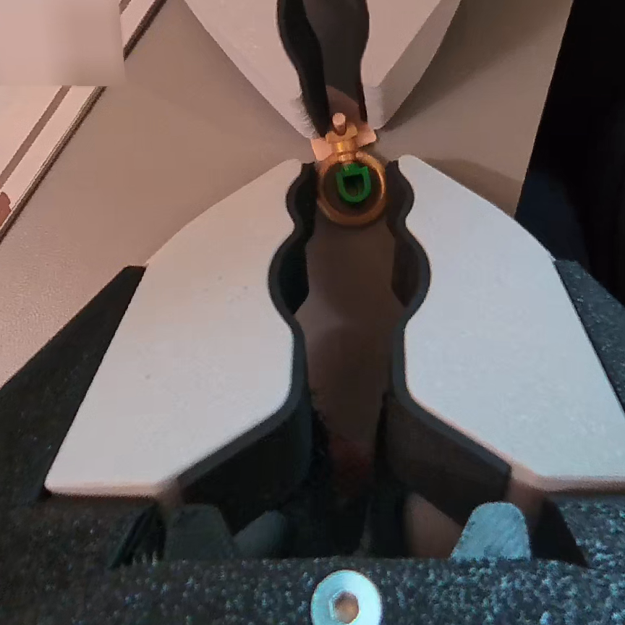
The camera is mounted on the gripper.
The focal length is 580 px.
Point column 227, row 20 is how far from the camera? Around 11.2 cm.
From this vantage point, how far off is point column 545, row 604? Around 5.4 cm.
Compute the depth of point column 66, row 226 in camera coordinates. Around 14.8 cm.
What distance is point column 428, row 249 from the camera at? Around 9.5 cm.
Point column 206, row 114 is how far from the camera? Around 14.5 cm.
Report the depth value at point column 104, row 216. Around 14.7 cm.
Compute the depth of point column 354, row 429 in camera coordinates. Around 14.5 cm.
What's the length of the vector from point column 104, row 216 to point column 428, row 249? Around 8.9 cm.
